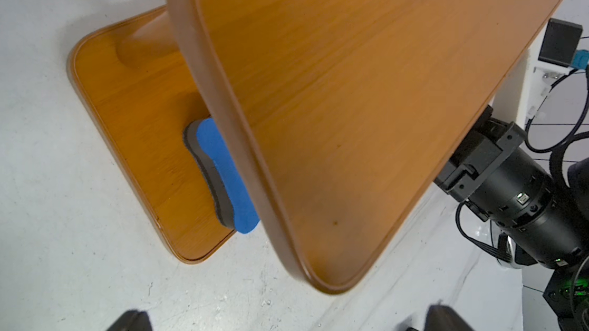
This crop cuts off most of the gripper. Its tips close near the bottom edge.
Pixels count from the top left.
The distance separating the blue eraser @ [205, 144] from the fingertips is 5 in.
